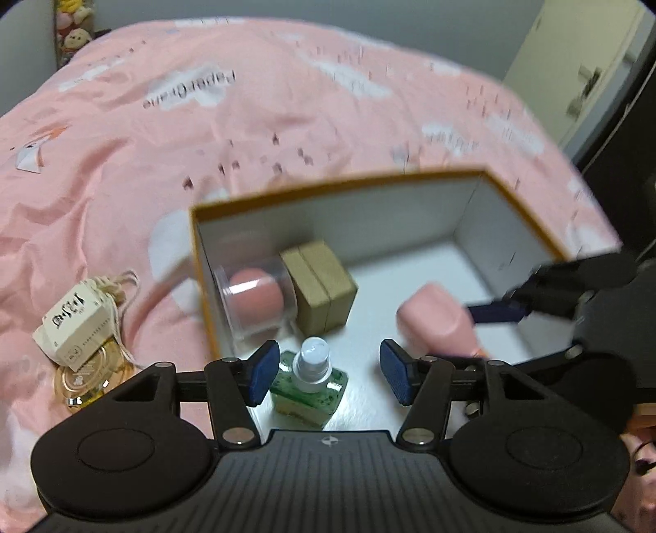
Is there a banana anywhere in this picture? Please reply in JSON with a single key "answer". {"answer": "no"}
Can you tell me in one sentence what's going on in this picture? A black gripper with blue fingertips reaches over an open box holding a green bottle, a gold box and pink items, all on a pink patterned fabric.
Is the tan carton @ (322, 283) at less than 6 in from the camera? no
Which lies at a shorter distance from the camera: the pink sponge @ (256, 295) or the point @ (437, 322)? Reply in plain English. The point @ (437, 322).
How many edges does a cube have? A cube has twelve edges.
